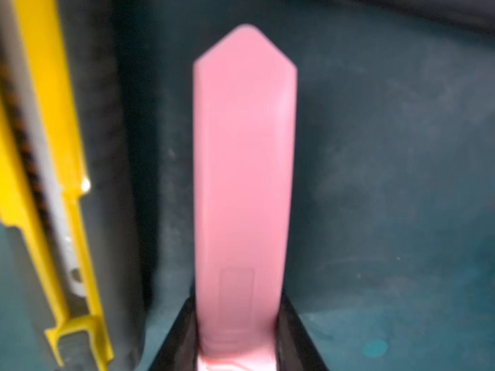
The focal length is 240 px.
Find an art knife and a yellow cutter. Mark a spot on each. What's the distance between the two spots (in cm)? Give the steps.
Art knife: at (244, 173), depth ≈ 6.3 cm
Yellow cutter: at (39, 173), depth ≈ 5.4 cm
Difference in the image plane ≈ 4.7 cm
Depth difference = 6.3 - 5.4 = 0.9 cm
Straight-line distance = √(difference in the image plane² + depth difference²) = √(4.7² + 0.9²) = 4.8 cm
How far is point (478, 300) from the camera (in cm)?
9.3
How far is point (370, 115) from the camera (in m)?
0.065
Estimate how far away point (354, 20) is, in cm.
5.7
